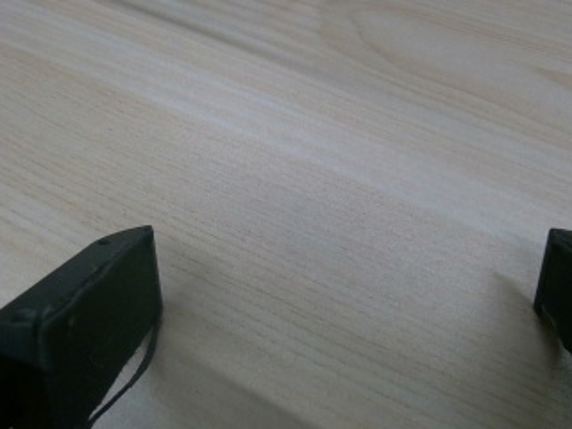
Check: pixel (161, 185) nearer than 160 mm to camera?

Yes

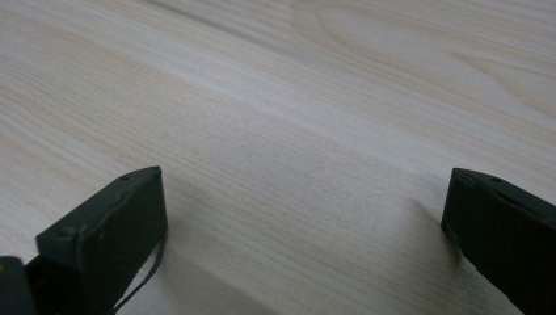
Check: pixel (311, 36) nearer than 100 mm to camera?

No

